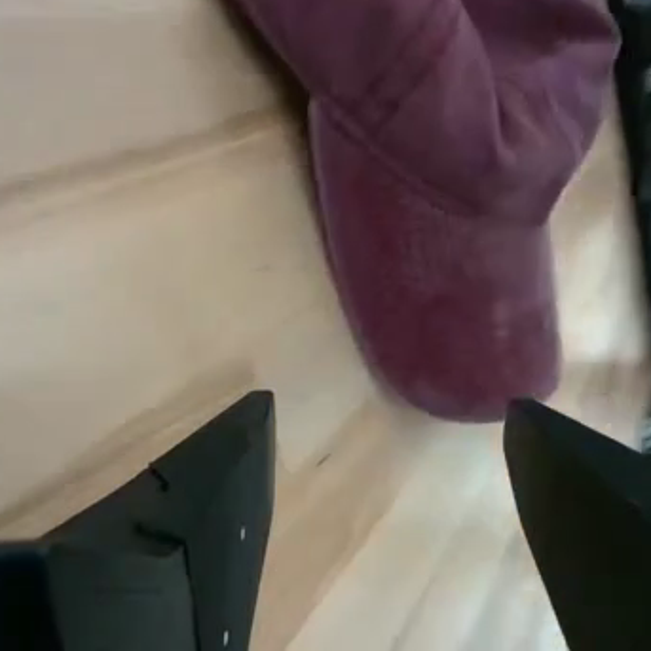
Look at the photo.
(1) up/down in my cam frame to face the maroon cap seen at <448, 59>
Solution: Up, in its own frame.
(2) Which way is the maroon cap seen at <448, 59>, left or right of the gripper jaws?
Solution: That's right.
